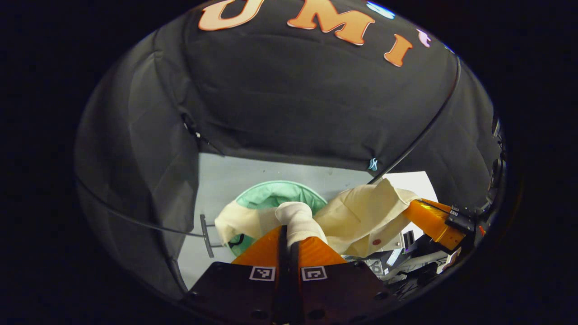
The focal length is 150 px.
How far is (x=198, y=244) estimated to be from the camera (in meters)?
0.602

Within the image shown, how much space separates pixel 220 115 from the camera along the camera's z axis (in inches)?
28.88

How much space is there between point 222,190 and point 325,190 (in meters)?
0.740

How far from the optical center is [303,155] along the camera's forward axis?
1.116m

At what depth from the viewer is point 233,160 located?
103.9 cm

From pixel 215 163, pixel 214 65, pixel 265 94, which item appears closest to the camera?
pixel 214 65

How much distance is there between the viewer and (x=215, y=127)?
80.1cm

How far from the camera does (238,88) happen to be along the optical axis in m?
0.599

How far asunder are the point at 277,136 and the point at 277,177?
332mm

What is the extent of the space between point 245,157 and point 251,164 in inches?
3.04

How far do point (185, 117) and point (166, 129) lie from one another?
0.565ft

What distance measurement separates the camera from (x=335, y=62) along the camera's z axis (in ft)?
1.570

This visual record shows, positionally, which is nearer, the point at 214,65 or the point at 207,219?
the point at 214,65

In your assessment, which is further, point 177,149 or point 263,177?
point 263,177

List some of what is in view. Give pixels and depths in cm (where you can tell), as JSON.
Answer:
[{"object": "cream shirt", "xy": [361, 216]}, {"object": "green laundry hamper", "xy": [271, 194], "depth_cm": 51.4}]

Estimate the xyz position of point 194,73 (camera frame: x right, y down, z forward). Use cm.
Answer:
(-47.1, -51.4, 46.7)

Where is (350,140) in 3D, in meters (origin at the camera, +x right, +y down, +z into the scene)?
(0.435, -0.189, 0.935)

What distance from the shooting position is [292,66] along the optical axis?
0.517m
